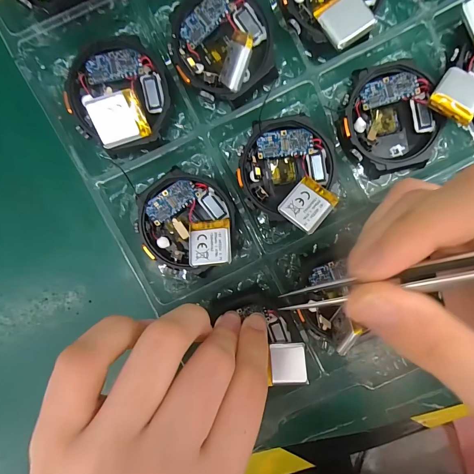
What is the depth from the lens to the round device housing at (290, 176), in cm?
15.1
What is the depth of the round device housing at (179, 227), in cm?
15.6
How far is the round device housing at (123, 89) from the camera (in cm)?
14.5
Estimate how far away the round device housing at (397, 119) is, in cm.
15.5
